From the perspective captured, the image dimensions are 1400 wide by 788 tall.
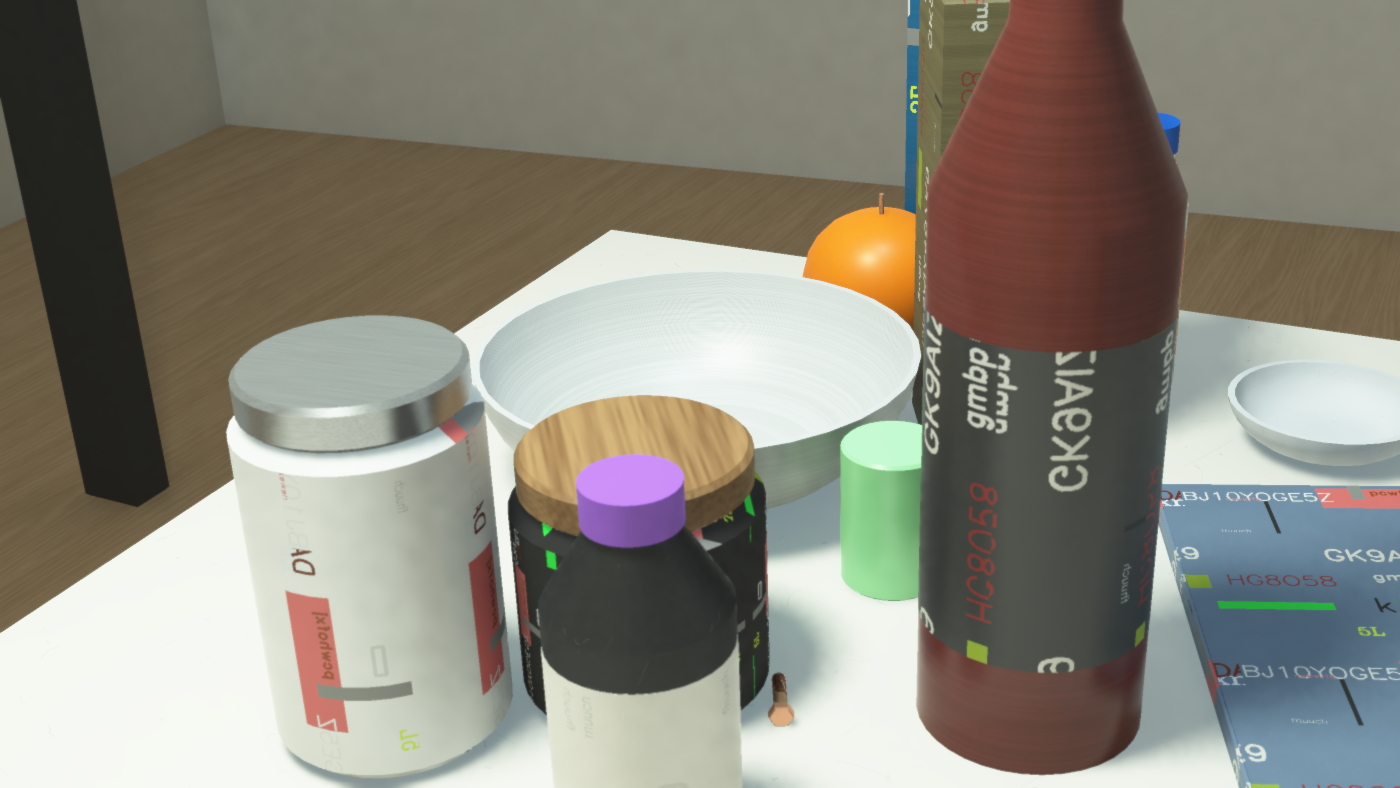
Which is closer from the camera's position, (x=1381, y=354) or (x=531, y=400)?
(x=531, y=400)

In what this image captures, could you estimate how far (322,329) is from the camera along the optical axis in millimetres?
563

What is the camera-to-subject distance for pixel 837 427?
0.661 m

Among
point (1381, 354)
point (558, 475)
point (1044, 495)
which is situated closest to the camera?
point (1044, 495)

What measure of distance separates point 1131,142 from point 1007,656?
0.544 feet

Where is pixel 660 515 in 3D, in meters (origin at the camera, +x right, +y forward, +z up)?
(-0.011, 0.469, -0.033)

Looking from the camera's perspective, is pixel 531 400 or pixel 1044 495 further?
pixel 531 400

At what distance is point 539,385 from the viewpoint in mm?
775

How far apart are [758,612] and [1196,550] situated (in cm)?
19.0

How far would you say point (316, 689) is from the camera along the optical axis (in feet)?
1.802

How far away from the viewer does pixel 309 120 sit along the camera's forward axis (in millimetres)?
4262

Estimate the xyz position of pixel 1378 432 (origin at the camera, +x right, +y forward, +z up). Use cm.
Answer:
(29.8, 75.5, -1.7)

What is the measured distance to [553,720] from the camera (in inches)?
19.55

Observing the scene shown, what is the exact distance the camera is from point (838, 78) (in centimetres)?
369.1

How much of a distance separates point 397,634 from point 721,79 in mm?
3349

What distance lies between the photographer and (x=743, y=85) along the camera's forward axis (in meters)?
3.781

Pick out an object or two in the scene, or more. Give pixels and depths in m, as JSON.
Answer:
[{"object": "jar", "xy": [372, 542], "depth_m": 0.523}, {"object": "bolt", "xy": [780, 703], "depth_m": 0.584}]

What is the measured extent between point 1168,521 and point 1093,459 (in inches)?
7.48
